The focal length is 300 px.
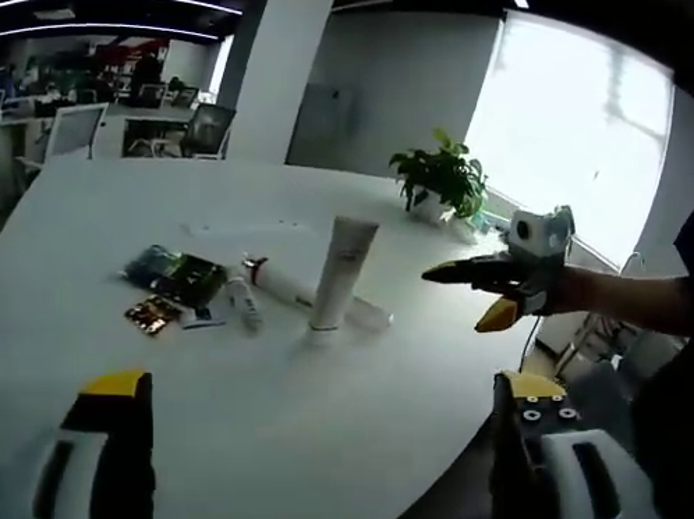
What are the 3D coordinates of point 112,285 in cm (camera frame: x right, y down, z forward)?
(-34.4, 4.4, 33.1)

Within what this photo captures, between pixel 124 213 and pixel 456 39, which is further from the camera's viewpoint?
pixel 456 39

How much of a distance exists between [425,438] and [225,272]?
0.391 m

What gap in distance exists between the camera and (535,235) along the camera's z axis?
29.3 centimetres

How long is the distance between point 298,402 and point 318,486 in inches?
4.11

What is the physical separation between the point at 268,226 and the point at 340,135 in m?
3.082

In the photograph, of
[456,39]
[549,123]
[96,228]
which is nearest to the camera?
[96,228]

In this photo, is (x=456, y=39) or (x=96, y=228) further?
(x=456, y=39)

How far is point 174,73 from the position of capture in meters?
4.111

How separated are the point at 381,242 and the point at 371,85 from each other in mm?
2928

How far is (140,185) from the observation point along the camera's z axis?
63.6 centimetres

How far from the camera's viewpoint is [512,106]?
204.9 cm

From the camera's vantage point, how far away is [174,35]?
3659mm

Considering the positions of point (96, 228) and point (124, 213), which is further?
point (124, 213)

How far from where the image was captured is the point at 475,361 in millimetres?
460

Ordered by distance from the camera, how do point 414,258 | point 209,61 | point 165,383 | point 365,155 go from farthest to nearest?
point 209,61, point 365,155, point 414,258, point 165,383

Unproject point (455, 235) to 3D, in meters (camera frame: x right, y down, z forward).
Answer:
(0.426, -0.089, 1.102)

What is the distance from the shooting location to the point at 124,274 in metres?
0.360

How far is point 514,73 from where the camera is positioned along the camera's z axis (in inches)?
76.20

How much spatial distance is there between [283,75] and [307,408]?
10.092 ft

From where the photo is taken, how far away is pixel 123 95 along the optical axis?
259.0 centimetres

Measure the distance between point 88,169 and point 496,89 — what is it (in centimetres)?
294.7

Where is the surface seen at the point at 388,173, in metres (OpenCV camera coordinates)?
(0.443, -0.908, 2.999)
